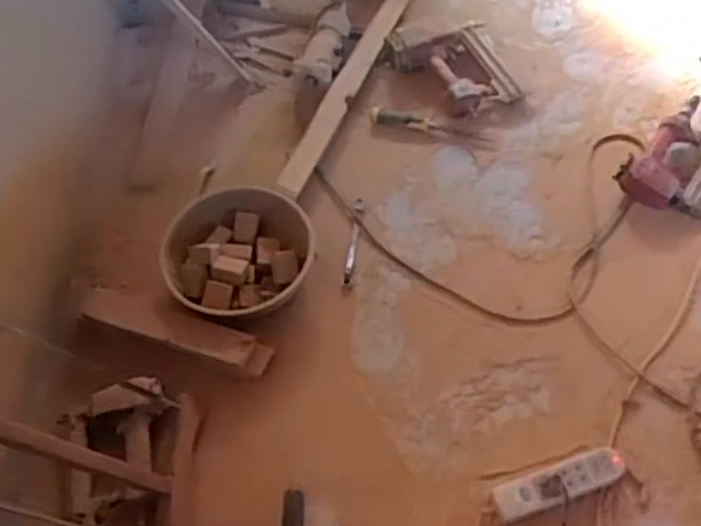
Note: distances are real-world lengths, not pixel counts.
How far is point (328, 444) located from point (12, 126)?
85.5 cm

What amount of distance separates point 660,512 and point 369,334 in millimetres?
537

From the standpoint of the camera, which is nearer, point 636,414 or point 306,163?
point 636,414

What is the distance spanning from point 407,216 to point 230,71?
20.10 inches

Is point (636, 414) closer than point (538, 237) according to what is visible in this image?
Yes

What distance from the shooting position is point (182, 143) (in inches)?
61.94

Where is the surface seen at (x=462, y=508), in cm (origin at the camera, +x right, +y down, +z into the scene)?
(17.3, 37.9, 120.5)

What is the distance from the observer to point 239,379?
128.5 centimetres

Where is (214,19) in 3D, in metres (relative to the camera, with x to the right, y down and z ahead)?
(-0.312, -0.558, 1.763)

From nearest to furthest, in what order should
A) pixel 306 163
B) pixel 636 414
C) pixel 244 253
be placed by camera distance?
pixel 636 414, pixel 244 253, pixel 306 163

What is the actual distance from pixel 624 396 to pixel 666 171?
1.480ft

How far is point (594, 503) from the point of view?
118.1 cm

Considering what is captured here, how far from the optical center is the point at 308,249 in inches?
57.49

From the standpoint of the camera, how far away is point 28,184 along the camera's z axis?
1463 mm

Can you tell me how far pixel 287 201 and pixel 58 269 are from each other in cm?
44.1

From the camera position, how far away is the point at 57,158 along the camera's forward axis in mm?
1497

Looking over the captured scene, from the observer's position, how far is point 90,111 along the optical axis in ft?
5.205

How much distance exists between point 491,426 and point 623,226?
460mm

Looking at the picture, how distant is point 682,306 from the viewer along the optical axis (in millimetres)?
1354

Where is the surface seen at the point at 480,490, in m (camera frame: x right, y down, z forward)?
(0.203, 0.355, 1.218)

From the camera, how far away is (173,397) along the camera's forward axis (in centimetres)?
127.6

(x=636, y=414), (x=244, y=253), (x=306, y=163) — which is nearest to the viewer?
(x=636, y=414)

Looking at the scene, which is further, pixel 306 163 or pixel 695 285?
pixel 306 163
